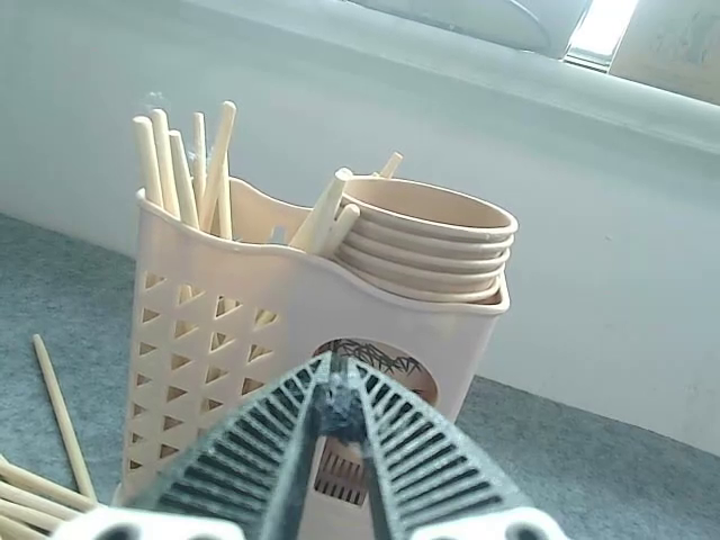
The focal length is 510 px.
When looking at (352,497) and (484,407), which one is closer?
(352,497)

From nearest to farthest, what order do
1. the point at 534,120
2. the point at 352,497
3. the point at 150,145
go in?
the point at 150,145, the point at 352,497, the point at 534,120

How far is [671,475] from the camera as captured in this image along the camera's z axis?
40.2cm

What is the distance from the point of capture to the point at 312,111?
0.450 metres

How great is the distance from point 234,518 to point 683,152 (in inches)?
16.55

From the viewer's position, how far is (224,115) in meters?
0.229

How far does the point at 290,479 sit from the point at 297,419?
0.061 ft

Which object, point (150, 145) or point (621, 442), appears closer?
point (150, 145)

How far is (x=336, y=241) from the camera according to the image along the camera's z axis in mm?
176

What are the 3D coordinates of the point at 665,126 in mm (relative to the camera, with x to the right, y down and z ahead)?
(215, -105, 373)

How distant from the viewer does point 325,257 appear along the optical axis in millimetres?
179

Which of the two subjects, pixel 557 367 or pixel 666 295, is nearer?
pixel 666 295

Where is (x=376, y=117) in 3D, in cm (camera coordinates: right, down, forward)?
(0.3, -13.2, 43.8)

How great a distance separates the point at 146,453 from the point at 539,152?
350mm

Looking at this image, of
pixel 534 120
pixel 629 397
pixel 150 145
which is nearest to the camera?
pixel 150 145

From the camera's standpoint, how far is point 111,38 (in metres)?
0.473

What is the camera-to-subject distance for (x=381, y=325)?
0.183m

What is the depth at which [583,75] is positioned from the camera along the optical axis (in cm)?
37.5

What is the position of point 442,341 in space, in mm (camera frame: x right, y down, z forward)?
(25, 25, 181)

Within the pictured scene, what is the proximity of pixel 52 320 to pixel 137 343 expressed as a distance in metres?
0.217

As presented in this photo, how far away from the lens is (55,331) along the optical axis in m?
0.364

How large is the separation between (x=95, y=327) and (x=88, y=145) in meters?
0.225

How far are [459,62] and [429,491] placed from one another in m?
0.370
